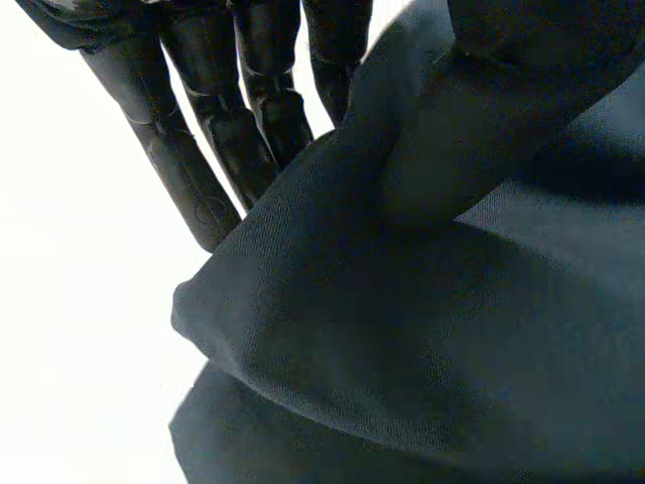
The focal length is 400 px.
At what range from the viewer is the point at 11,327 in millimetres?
451

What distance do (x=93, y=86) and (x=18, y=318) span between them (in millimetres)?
282

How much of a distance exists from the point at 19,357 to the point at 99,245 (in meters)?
0.144

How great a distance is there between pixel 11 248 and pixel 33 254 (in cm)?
2.1

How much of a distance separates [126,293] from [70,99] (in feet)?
0.758

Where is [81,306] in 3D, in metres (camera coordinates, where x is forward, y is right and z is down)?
(0.479, -0.295, 0.074)

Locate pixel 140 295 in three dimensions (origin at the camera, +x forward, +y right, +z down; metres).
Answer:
(0.449, -0.208, 0.058)

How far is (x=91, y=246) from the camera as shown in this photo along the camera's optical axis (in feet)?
1.565

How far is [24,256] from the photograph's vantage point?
44.7cm

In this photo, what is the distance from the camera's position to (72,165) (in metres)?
0.456

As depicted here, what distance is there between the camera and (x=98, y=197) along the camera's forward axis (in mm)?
473

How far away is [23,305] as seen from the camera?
45.3 cm

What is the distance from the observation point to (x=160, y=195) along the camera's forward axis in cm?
50.5

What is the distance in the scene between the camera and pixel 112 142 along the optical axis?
1.546 feet

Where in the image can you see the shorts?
[423,334]
